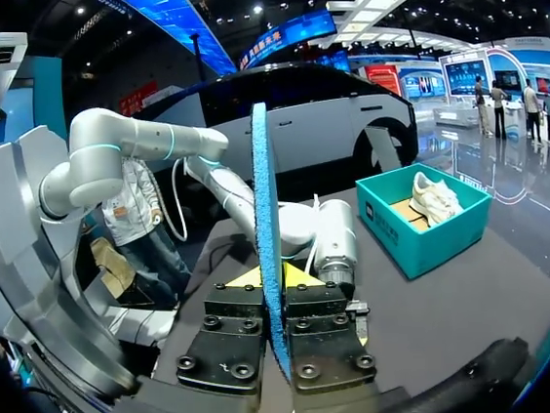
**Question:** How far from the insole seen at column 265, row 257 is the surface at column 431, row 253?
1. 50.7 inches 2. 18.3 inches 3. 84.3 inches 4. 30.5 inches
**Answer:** 2. 18.3 inches

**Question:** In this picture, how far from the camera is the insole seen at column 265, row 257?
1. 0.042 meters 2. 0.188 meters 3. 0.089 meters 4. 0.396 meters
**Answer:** 3. 0.089 meters

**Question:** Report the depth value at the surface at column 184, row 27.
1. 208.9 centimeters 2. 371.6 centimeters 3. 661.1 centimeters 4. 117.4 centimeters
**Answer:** 2. 371.6 centimeters

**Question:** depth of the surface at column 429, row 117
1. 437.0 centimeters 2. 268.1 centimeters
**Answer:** 1. 437.0 centimeters

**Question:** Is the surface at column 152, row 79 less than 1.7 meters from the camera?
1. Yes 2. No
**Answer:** 2. No

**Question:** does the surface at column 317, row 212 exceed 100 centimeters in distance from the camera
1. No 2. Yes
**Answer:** 1. No

